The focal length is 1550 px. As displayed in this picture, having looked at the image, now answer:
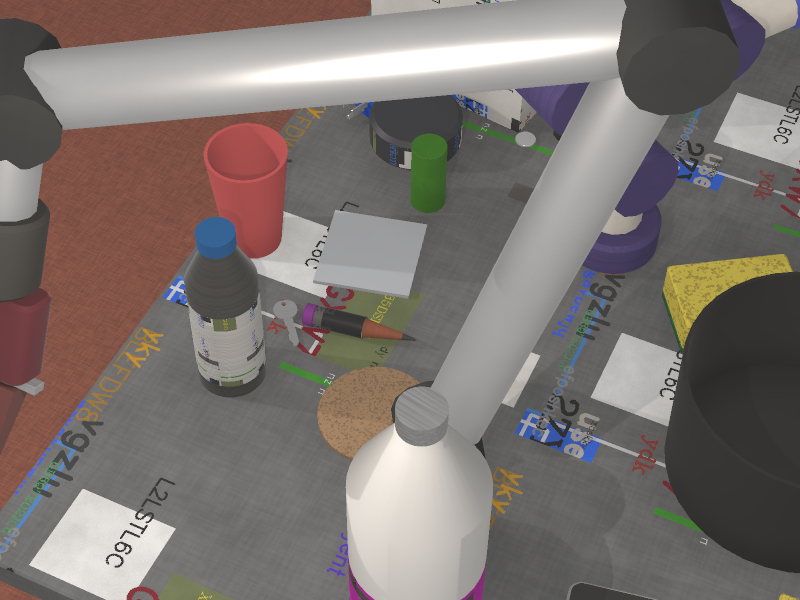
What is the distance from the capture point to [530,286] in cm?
90.0

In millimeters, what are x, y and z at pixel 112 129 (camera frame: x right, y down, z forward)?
(-481, -285, 2585)

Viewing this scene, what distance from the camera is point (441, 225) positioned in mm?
1366

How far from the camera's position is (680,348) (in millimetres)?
1277

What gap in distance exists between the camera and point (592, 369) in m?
1.267

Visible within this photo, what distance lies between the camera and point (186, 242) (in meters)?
2.427

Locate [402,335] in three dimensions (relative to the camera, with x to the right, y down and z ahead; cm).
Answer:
(0.2, 2.9, 127.2)

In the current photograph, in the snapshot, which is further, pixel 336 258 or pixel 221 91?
pixel 336 258

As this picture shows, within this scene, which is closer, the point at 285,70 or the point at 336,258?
the point at 285,70

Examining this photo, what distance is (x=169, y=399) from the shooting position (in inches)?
48.99

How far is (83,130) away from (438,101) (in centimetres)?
130.0

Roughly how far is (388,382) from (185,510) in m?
0.195

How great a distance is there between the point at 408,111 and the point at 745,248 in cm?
32.5

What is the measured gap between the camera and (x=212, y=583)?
114.0cm

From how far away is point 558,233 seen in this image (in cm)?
86.7

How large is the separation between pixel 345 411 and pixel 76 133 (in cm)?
147.9
